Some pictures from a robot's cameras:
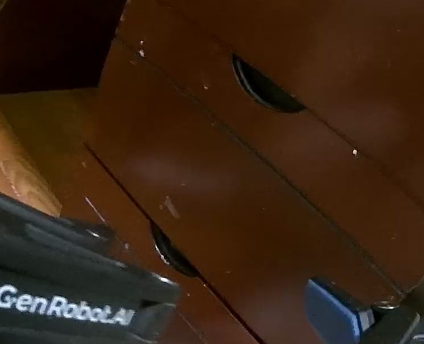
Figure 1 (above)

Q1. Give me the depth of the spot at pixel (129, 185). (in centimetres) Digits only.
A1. 43.4

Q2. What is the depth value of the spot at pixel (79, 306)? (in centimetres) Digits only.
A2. 6.8

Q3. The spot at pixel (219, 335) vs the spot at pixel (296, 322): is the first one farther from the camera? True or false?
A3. True

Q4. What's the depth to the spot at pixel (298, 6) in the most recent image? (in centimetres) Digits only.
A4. 28.3

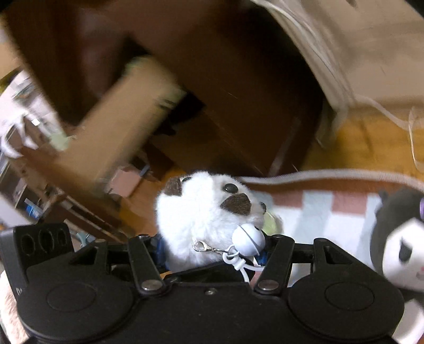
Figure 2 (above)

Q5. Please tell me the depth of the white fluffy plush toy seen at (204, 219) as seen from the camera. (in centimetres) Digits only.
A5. 11.9

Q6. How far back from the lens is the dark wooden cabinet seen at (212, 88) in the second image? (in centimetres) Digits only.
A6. 29.4

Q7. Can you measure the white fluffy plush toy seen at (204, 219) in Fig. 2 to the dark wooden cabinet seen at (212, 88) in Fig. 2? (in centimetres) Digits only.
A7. 24.7

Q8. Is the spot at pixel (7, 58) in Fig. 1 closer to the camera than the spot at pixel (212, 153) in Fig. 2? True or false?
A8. False

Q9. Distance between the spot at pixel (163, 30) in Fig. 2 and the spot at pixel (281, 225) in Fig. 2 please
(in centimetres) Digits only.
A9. 41.4

